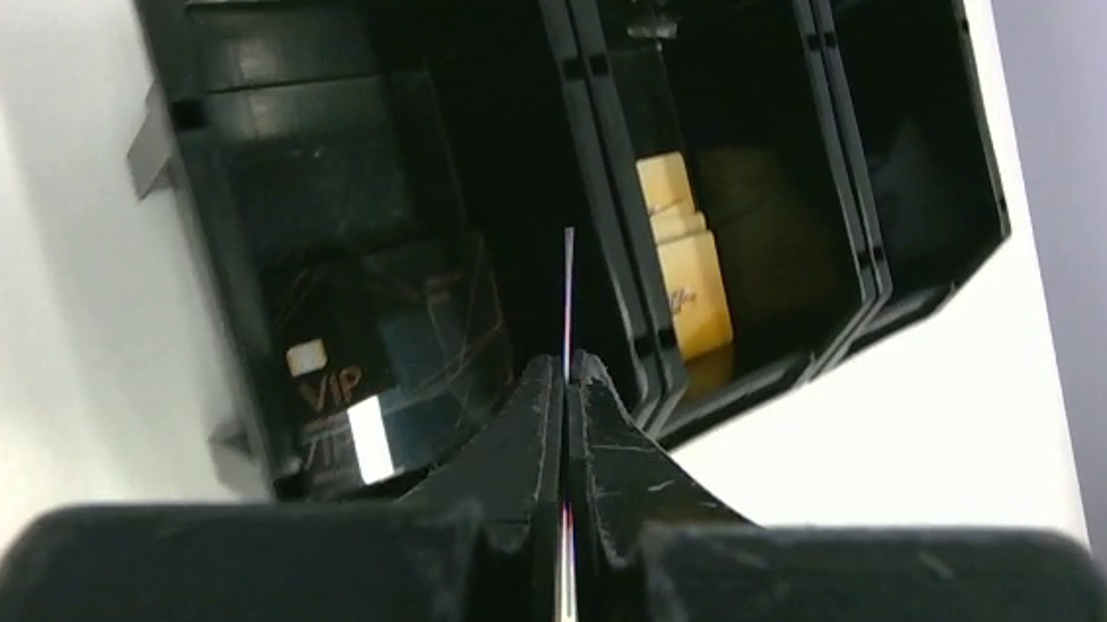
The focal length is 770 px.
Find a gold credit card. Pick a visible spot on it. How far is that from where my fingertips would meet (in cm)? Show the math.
Where the fingertips would meet: pixel (568, 374), depth ≈ 14.9 cm
Gold credit card: pixel (691, 259), depth ≈ 34.9 cm
Ahead = object depth - fingertip depth = 34.9 - 14.9 = 20.0 cm
Right of the fingertips ≈ 5.7 cm
Down from the fingertips ≈ -2.6 cm
Straight-line distance = √(ahead² + right² + down²) = √(20.0² + 5.7² + (-2.6)²) = 21.0 cm
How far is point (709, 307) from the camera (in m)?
0.35
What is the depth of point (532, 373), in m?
0.13
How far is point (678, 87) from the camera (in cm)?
35.4
